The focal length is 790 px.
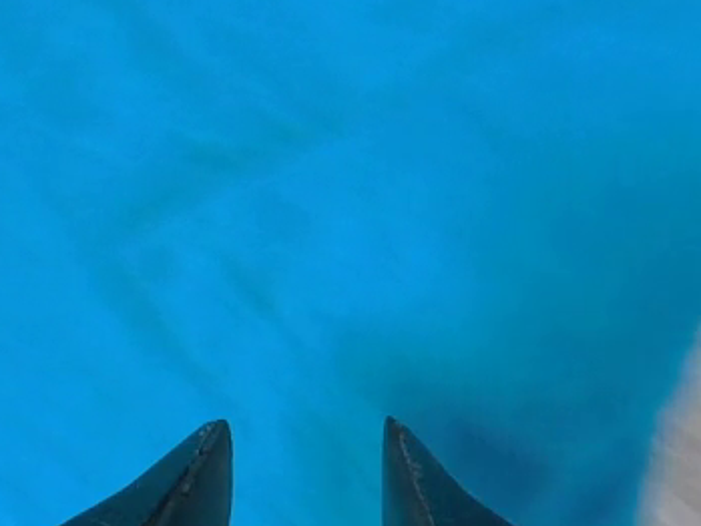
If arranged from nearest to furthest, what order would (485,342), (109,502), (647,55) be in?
(109,502)
(647,55)
(485,342)

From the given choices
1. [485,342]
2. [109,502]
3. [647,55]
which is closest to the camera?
[109,502]

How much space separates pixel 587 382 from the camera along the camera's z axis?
0.597ft

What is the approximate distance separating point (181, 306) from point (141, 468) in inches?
1.90

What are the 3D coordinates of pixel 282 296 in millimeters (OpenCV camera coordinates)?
(-16, 8, 184)

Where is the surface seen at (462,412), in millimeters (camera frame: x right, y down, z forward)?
(27, 36, 188)

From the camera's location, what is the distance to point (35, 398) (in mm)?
200

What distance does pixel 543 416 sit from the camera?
0.608ft

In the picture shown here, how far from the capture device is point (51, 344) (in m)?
0.195

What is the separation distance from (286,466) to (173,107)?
0.091 meters

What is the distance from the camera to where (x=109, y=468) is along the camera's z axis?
0.203 m

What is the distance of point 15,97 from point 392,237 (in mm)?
90

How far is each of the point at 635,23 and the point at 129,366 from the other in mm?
137

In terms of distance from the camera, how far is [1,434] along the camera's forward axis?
204 millimetres

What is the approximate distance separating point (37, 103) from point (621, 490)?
164 millimetres

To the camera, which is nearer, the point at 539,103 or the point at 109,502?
the point at 109,502

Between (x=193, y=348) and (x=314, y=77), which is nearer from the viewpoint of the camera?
(x=314, y=77)

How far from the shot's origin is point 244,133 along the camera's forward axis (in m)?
0.175

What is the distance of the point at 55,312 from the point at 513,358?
111 mm

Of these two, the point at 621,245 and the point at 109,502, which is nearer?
the point at 109,502

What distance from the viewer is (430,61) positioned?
167 mm

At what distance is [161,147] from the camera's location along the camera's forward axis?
178mm

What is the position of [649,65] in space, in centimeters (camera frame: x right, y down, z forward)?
(5.9, -3.9, 16.2)
